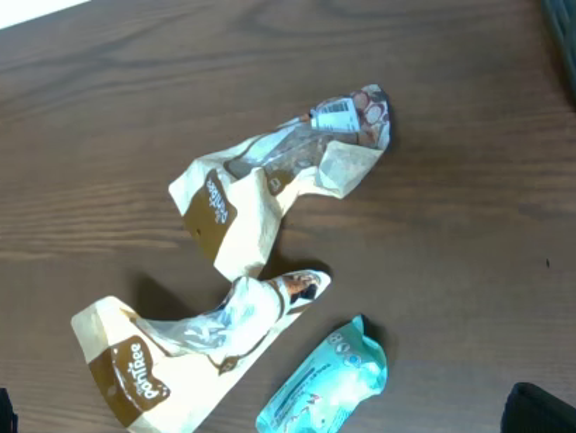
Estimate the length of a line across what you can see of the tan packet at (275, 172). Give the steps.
Actual span ≈ 22.0 cm
Edge pixels: (197, 242), (374, 85)
Span in the image = √((374 − 197)² + (242 − 85)²) = 237 px
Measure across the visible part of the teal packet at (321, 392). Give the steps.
Actual span ≈ 5.1 cm
Edge pixels: (297, 371), (347, 416)
Span in the image = √((347 − 297)² + (416 − 371)²) = 67 px
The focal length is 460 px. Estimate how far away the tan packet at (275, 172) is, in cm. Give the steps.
Distance from the camera = focal length × actual span / span in the image = 460 × 22.0 / 237 = 42.7 cm
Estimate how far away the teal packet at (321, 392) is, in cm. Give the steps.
Distance from the camera = focal length × actual span / span in the image = 460 × 5.1 / 67 = 35.0 cm
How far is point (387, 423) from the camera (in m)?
0.358
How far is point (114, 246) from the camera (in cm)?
49.3
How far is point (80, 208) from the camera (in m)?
0.523
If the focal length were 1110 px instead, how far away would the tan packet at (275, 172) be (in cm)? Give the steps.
Distance from the camera = focal length × actual span / span in the image = 1110 × 22.0 / 237 = 103.0 cm
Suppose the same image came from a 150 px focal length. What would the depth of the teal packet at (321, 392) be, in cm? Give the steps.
Distance from the camera = focal length × actual span / span in the image = 150 × 5.1 / 67 = 11.4 cm
